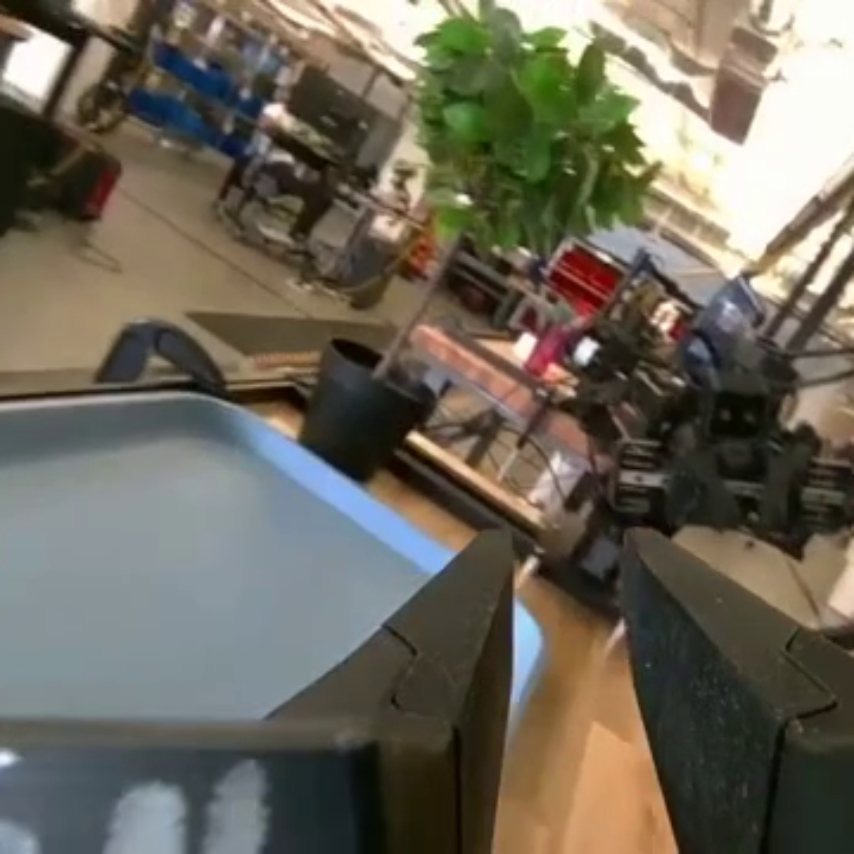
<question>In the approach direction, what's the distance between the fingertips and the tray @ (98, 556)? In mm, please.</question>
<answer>268 mm.</answer>
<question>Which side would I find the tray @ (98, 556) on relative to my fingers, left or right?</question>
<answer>Left.</answer>
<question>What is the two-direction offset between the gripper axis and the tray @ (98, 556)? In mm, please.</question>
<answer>Left by 231 mm, then down by 148 mm.</answer>
